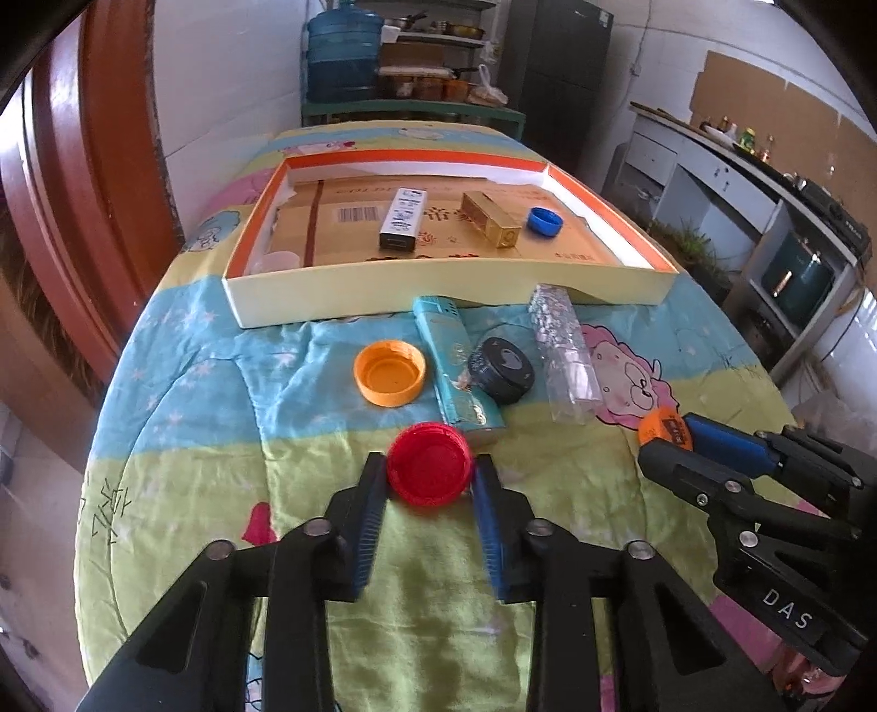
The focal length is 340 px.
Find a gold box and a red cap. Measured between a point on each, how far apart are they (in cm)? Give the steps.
Gold box: pixel (497, 226), depth ~ 22.3 cm
Red cap: pixel (431, 455), depth ~ 12.4 cm
Offset across the image ~ 14.5 cm
Depth offset = 22.3 - 12.4 = 9.9 cm
Distance = sqrt(offset across the image**2 + depth offset**2) = sqrt(14.5**2 + 9.9**2) = 17.6 cm
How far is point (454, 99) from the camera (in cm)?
95.4
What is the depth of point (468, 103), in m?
0.962
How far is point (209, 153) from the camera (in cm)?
26.9
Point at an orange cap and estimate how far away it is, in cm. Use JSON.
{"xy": [388, 369], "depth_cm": 15.0}
